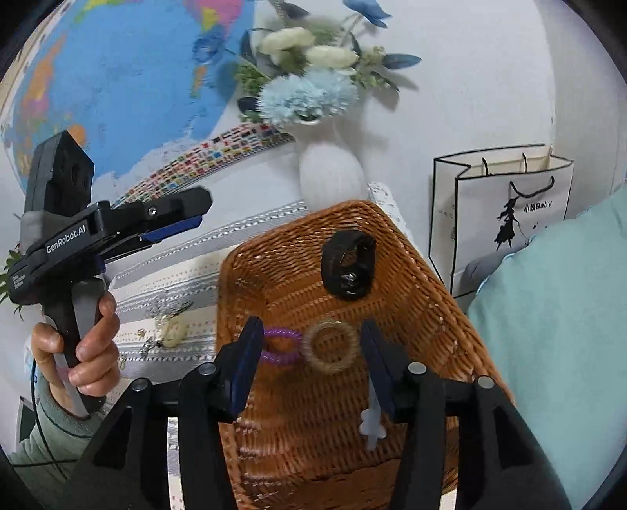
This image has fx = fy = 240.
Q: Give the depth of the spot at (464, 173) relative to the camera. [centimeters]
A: 30.1 centimeters
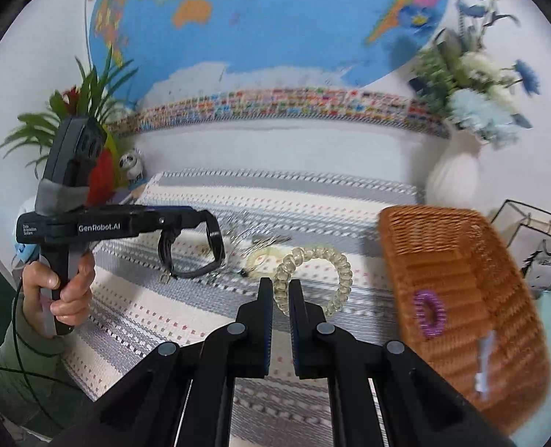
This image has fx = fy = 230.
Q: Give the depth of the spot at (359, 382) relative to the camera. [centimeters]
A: 4.7 centimeters
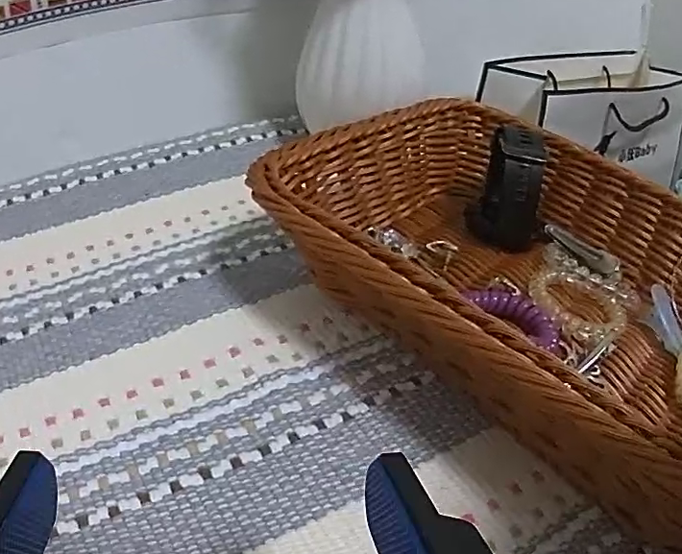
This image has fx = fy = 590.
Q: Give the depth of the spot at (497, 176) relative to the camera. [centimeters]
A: 31.0 centimeters
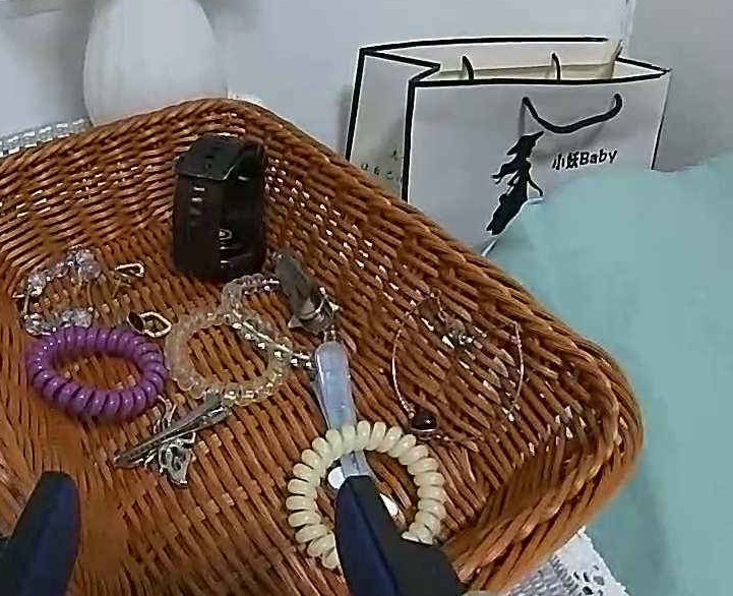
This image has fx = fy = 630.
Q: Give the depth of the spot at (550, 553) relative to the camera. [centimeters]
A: 15.4 centimeters
